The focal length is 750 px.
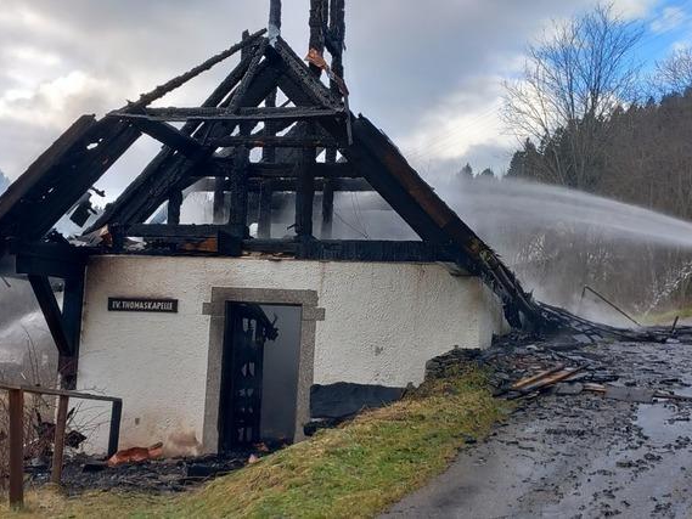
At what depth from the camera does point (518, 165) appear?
3564 centimetres

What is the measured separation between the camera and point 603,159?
32.2 metres

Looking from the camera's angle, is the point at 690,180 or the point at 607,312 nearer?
the point at 607,312

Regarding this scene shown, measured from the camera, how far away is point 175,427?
10362 millimetres

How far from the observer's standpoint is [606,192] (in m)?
31.9

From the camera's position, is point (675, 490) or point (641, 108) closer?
point (675, 490)

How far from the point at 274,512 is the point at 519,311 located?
787 centimetres

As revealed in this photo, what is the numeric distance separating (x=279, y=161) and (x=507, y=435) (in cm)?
793

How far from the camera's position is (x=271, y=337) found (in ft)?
41.6

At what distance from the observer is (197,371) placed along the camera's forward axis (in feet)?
34.1

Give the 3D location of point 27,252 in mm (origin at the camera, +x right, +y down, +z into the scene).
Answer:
(-4222, -97, 9867)

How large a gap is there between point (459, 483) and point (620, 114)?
1181 inches

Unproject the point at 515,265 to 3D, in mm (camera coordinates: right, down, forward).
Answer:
(7209, 260, 31886)

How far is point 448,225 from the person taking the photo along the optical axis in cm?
921

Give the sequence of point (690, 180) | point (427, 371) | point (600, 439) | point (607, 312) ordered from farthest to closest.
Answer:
point (690, 180) → point (607, 312) → point (427, 371) → point (600, 439)

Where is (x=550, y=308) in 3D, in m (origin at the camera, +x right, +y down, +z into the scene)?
(3.70, 0.88, 13.55)

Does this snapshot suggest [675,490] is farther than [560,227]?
No

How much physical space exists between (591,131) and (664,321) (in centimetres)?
1488

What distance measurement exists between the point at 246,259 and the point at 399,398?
2.90 meters

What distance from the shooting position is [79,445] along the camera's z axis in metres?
10.5

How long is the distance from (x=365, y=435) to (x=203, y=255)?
4579 millimetres

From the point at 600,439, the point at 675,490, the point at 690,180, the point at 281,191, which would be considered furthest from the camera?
the point at 690,180

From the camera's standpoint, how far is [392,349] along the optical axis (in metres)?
9.97
